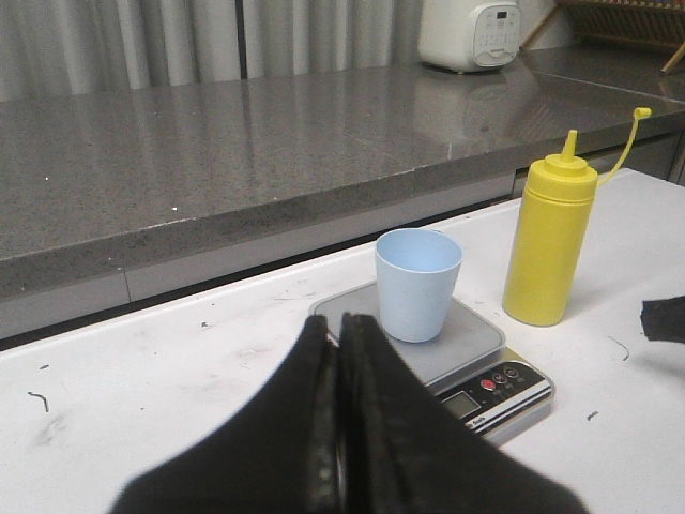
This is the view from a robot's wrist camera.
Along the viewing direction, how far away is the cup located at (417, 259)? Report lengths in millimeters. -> The distance between the lens and the cup located at (417, 259) is 485 mm.
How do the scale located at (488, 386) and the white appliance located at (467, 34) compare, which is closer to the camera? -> Looking at the scale located at (488, 386) and the white appliance located at (467, 34), what sits nearer the lens is the scale.
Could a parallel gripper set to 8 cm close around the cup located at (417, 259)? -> Yes
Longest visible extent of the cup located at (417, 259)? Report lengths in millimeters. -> Along its longest axis, the cup located at (417, 259) measures 102 mm.
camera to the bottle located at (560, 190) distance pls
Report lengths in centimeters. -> The camera is separated from the bottle located at (560, 190) by 49.2 cm.
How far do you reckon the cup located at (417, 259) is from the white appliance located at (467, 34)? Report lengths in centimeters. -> A straight line from the cup located at (417, 259) to the white appliance located at (467, 34) would be 88.0 cm long.
